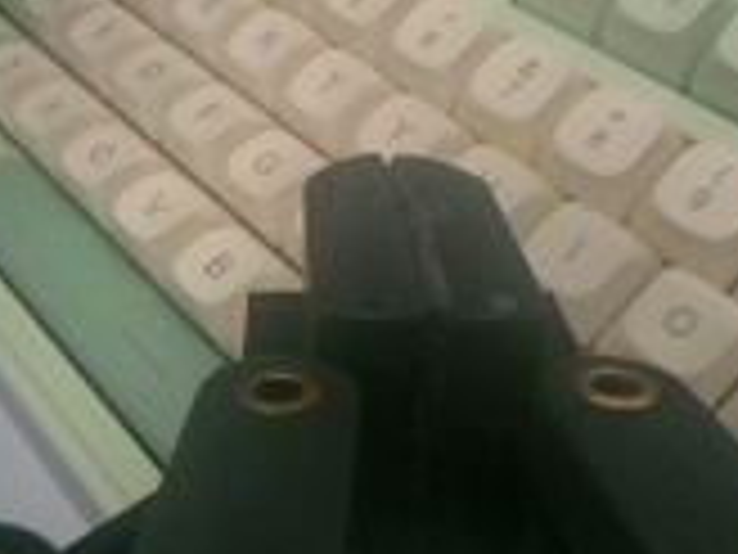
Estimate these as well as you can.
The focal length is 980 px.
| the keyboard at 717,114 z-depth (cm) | 15.9 |
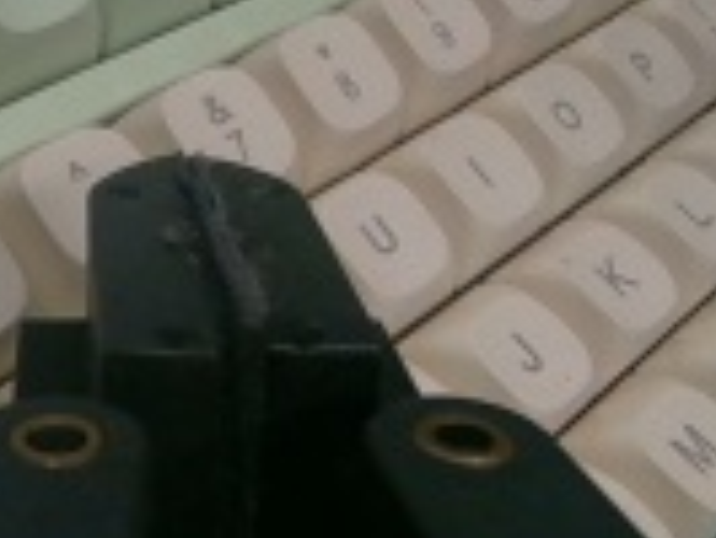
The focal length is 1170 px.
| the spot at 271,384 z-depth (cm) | 7.6 |
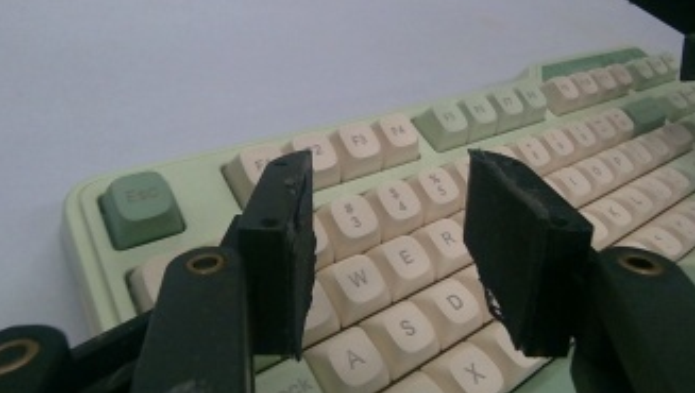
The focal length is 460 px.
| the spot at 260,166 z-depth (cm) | 13.9 |
